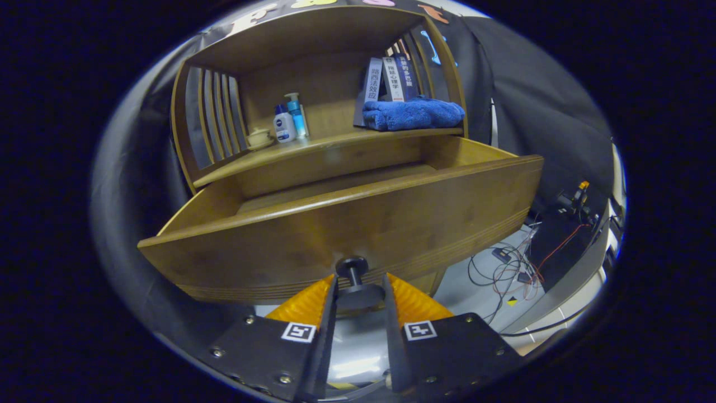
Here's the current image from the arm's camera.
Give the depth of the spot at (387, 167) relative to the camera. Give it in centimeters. 45.0 cm, roughly.
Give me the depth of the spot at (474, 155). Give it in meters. It's 0.258 m away.
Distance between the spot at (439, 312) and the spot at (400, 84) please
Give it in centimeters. Close to 54.1 cm.
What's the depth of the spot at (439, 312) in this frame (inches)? Looks like 3.1 in.
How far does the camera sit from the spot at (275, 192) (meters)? Close to 0.421 m.
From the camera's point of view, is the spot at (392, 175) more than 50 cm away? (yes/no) no
